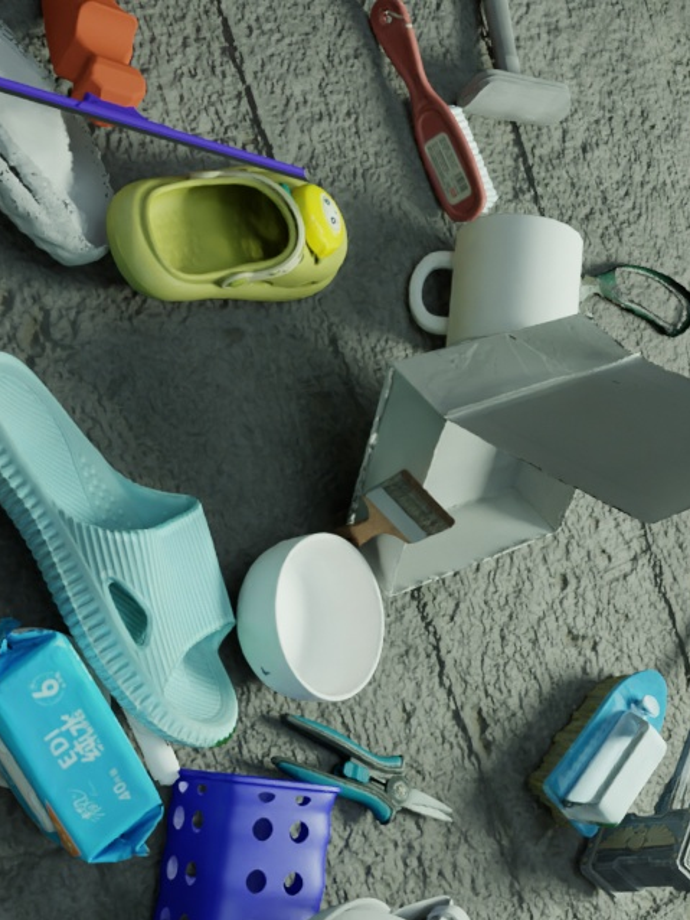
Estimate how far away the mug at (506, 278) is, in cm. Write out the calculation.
Edge pixels: (406, 294), (583, 254)
Real size parallel to the image plane ≈ 13.0 cm
Size in the image = √((583 − 406)² + (294 − 254)²) = 181 px
Focal length ≈ 1320 px
Depth = focal length × real size ÷ size in the image = 1320 × 13.0 ÷ 181 = 94.8 cm
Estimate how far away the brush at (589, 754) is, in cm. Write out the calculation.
Edge pixels: (663, 678), (556, 816)
Real size parallel to the image plane ≈ 12.7 cm
Size in the image = √((663 − 556)² + (816 − 678)²) = 175 px
Depth = focal length × real size ÷ size in the image = 1320 × 12.7 ÷ 175 = 95.8 cm
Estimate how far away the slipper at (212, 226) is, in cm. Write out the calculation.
Edge pixels: (106, 234), (348, 235)
Real size parallel to the image plane ≈ 15.2 cm
Size in the image = √((348 − 106)² + (235 − 234)²) = 242 px
Depth = focal length × real size ÷ size in the image = 1320 × 15.2 ÷ 242 = 82.9 cm
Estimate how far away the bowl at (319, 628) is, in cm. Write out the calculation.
Edge pixels: (310, 533), (310, 701)
Real size parallel to the image plane ≈ 10.6 cm
Size in the image = 701 − 533 = 168 px
Depth = focal length × real size ÷ size in the image = 1320 × 10.6 ÷ 168 = 83.3 cm
